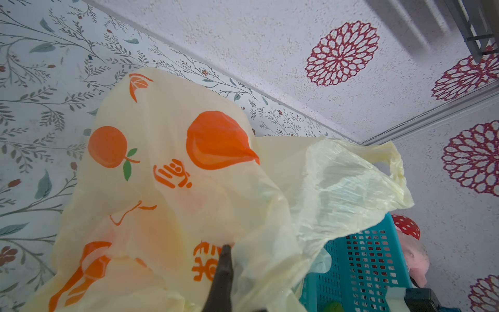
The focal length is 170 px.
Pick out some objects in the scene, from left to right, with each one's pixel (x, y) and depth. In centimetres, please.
teal plastic basket: [365, 264]; 37.5 cm
pink plush toy: [417, 259]; 41.3 cm

